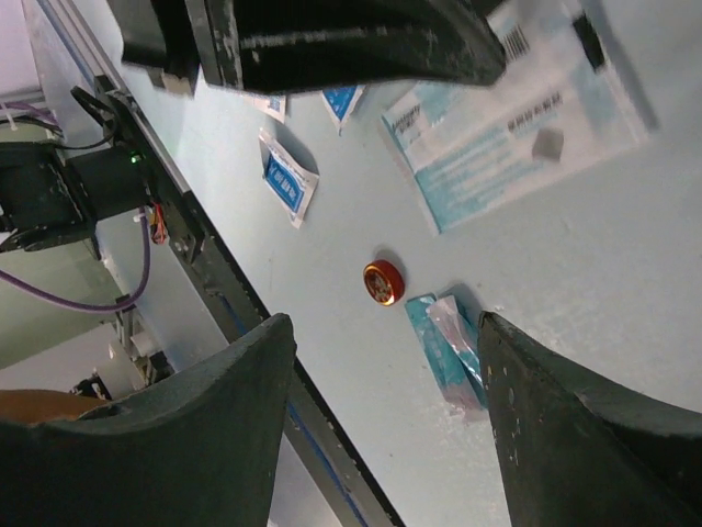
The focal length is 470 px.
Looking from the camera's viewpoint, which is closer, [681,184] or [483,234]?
[681,184]

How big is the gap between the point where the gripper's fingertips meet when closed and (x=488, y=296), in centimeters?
8.0

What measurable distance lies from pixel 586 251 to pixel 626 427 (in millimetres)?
121

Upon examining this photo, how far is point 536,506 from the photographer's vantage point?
8.9 centimetres

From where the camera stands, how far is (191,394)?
84 millimetres

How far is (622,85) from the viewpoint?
13.3cm

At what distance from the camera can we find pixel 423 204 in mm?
218

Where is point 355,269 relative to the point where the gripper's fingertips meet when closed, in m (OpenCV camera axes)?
(-0.008, -0.014, 0.135)

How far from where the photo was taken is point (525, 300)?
0.637 ft

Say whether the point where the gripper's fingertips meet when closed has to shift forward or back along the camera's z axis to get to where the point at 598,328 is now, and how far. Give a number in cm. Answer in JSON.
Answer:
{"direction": "forward", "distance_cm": 2.3}

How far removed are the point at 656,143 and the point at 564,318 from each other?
0.077m

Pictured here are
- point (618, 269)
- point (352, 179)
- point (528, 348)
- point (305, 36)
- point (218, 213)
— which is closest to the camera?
point (528, 348)

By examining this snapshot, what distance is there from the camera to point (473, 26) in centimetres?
12.3

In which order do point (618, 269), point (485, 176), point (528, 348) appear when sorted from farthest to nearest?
point (485, 176), point (618, 269), point (528, 348)

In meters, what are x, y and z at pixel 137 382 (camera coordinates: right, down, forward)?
(-0.475, 0.266, 1.089)

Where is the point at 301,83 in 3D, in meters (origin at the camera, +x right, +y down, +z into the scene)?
(-0.014, -0.051, 0.137)

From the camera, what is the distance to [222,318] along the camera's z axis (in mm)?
515

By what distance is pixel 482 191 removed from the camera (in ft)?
0.620

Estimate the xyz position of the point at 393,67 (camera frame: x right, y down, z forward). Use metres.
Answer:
(0.013, -0.059, 0.141)

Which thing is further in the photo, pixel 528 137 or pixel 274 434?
pixel 528 137

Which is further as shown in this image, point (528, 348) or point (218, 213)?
point (218, 213)

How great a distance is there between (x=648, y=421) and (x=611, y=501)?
12 millimetres

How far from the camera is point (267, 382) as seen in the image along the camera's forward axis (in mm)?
113

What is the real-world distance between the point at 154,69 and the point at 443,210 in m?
0.130

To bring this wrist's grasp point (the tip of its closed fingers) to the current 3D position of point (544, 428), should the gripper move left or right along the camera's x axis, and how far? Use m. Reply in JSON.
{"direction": "right", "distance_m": 0.024}

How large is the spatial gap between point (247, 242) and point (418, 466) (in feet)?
0.711

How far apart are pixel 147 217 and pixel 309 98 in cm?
36.5
